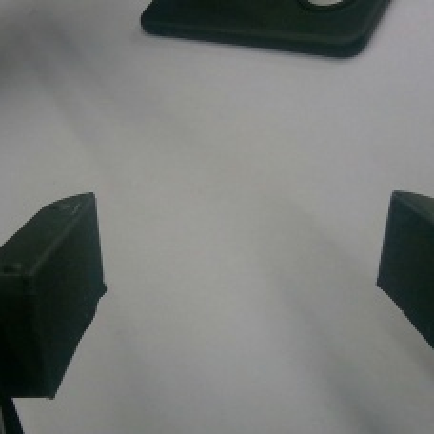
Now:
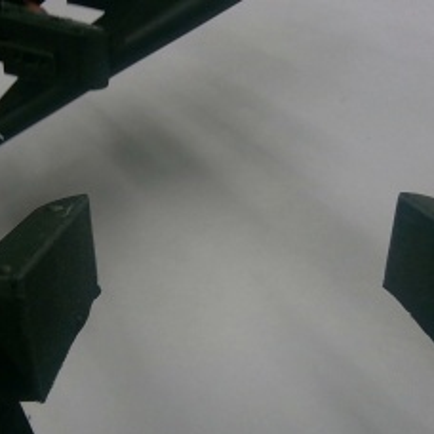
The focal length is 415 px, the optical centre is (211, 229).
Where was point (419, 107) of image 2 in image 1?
[396, 50]
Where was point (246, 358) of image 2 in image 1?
[191, 264]
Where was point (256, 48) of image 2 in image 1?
out of view
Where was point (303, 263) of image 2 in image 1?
[260, 184]
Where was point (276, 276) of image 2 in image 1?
[233, 194]
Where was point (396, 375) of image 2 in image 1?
[327, 287]
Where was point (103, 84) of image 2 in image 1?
moved
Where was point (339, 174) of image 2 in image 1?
[309, 106]
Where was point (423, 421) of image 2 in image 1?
[343, 327]
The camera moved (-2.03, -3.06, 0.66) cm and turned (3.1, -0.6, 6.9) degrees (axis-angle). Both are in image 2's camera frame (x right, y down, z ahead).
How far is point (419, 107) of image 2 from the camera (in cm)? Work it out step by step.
In image 1: (396, 50)
Lens distortion: small
With the camera's turn undone = (396, 50) rotated by (-3.1, 0.6, -6.9) degrees = (376, 55)
Parallax in y = 55 − 107 = -52 px
Pixels from centre = 55 − 229 = -174 px
Depth = (focal length × move down − pixels from centre × move ahead) ÷ parallax = (415 × (-3.06) − (-174) × 0.66) ÷ (-52) = (-1269.9 − (-114.84)) ÷ (-52) = -1155.06 ÷ (-52) = 22.2 cm
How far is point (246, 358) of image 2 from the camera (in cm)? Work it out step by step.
In image 1: (191, 264)
Lens distortion: small
With the camera's turn undone = (191, 264) rotated by (-3.1, 0.6, -6.9) degrees = (201, 289)
Parallax in y = 289 − 358 = -69 px
Pixels from centre = 289 − 229 = 60 px
Depth = (focal length × move down − pixels from centre × move ahead) ÷ parallax = (415 × (-3.06) − 60 × 0.66) ÷ (-69) = (-1269.9 − 39.6) ÷ (-69) = -1309.5 ÷ (-69) = 19.0 cm
